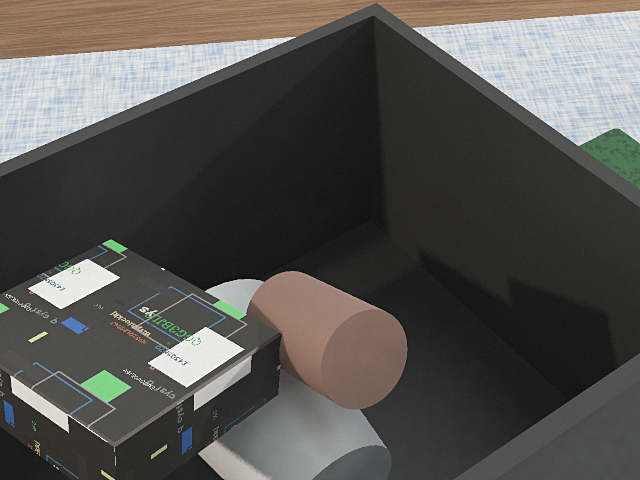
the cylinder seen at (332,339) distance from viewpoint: 33.0 centimeters
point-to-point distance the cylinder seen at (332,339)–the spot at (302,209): 16.2 centimeters
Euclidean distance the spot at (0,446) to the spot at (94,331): 12.1 centimeters
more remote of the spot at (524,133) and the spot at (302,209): the spot at (302,209)
